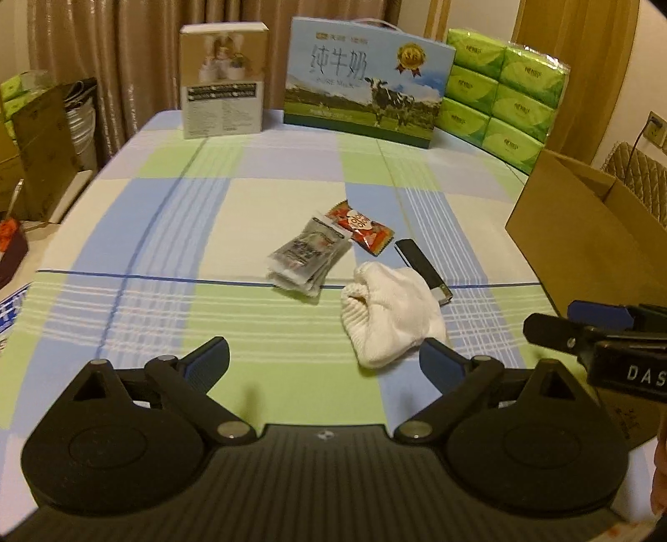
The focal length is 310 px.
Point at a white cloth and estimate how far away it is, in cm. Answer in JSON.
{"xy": [390, 313], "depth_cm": 21.5}
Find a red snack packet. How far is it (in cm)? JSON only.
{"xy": [374, 236], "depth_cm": 32.1}
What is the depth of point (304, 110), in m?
0.513
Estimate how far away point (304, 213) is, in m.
0.351
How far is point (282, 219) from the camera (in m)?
0.339
